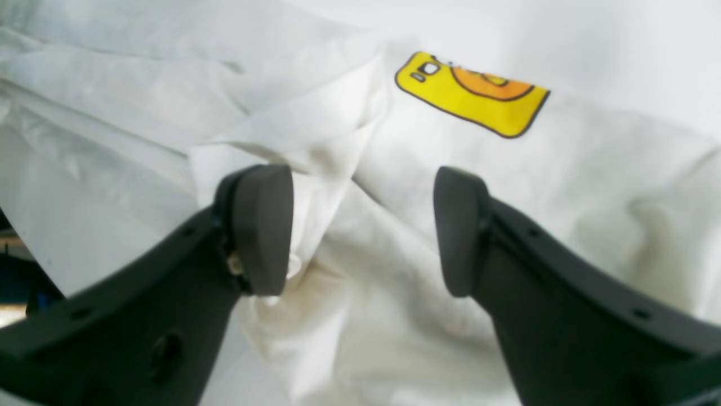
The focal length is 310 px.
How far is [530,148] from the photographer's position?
0.163m

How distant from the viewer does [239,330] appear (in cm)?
20.7

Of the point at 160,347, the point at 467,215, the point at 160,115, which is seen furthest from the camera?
the point at 160,115

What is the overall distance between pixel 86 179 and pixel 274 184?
270 mm

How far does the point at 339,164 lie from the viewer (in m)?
0.187

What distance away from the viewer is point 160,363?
0.204 feet

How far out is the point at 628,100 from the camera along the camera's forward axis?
0.504ft

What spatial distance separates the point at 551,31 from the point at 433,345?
0.600ft

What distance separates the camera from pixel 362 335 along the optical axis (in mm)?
176

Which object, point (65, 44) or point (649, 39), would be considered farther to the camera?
point (65, 44)

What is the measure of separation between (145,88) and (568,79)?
11.93 inches

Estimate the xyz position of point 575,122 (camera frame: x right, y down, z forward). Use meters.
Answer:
(0.110, -0.042, 0.158)

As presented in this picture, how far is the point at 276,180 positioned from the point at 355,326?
112 mm

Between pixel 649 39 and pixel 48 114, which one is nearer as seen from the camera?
pixel 649 39

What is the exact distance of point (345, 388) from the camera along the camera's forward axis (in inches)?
6.86

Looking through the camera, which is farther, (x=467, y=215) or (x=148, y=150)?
(x=148, y=150)

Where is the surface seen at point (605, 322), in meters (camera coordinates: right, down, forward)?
(0.041, 0.020, 0.051)

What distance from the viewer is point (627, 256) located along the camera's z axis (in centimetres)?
14.4

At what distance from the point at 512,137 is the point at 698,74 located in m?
0.089

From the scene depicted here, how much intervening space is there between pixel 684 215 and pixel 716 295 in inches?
1.41

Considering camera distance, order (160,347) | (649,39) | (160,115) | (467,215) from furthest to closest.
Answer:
(160,115) > (649,39) > (467,215) > (160,347)

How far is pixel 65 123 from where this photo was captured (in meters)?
0.282

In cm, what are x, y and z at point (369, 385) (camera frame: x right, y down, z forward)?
(0.5, 10.1, 17.0)
